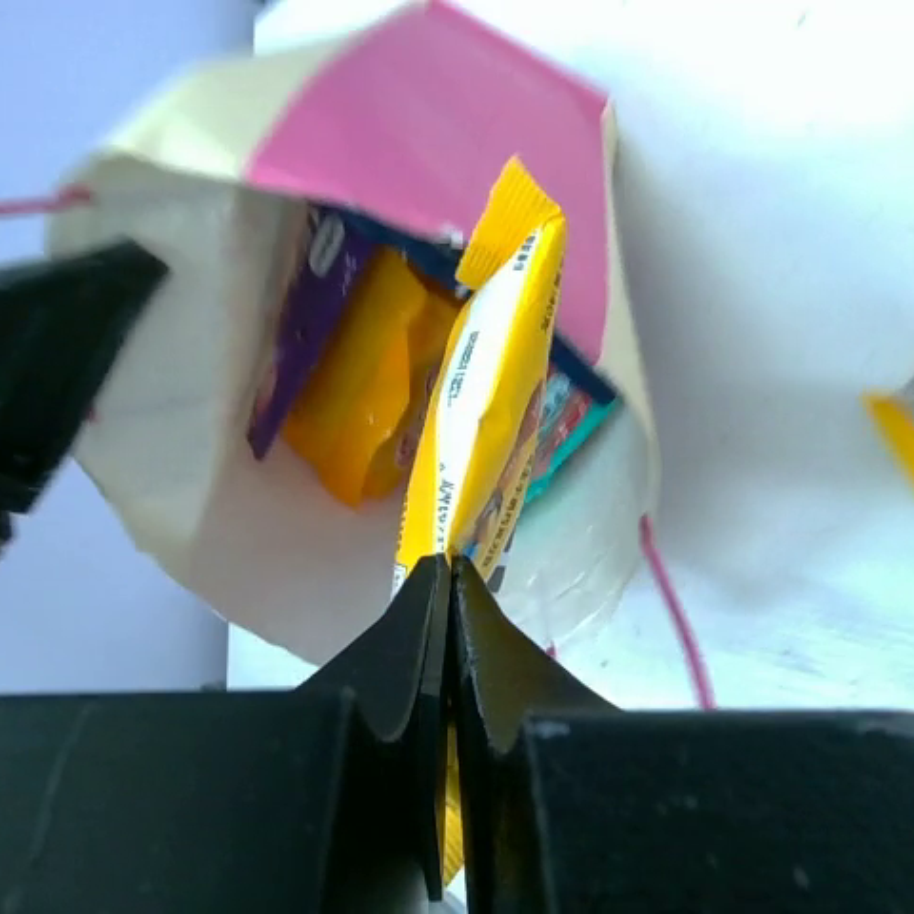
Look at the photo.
Question: In the camera's view, which direction should the gripper travel to reach the purple packet at (299,328), left or right?
Answer: left

Question: Someone sees this photo directly on a screen. Which half, left or right, should they look at to find the purple packet at (299,328)?
Answer: left

